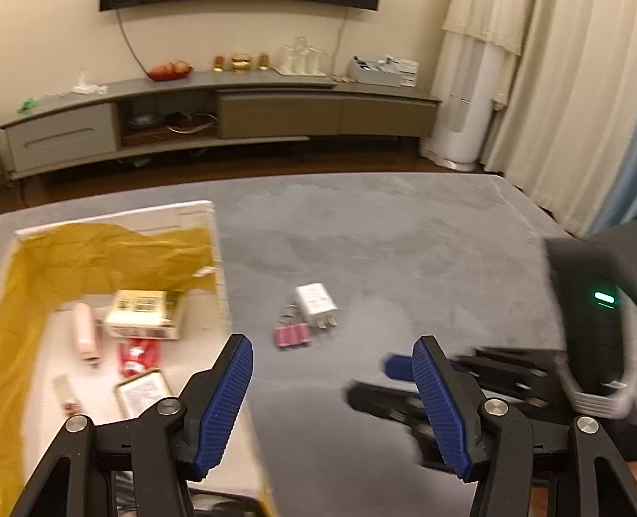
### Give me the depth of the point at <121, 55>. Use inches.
48.6 in

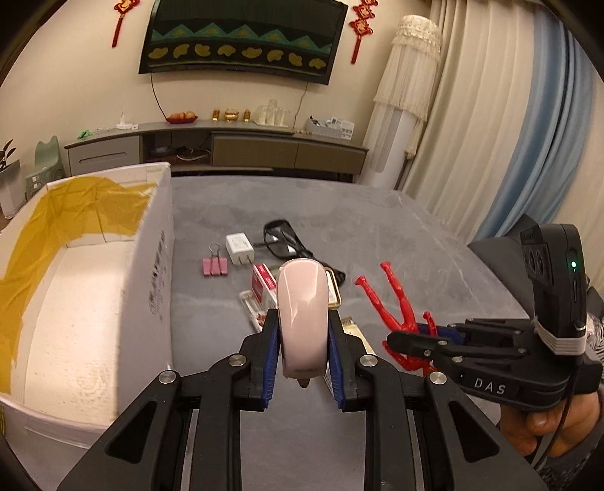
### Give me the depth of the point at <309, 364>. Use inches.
3.8 in

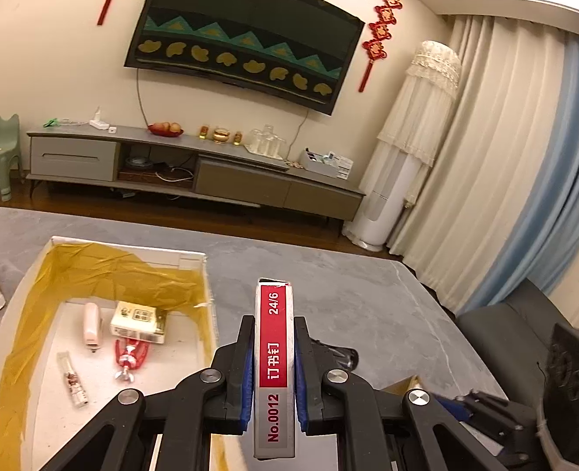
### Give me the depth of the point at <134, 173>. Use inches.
53.8 in

